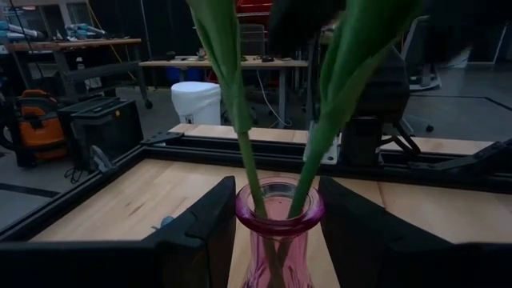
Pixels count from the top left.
The distance separating the pink vase at [276, 231] from the fingertips is 1 inch.
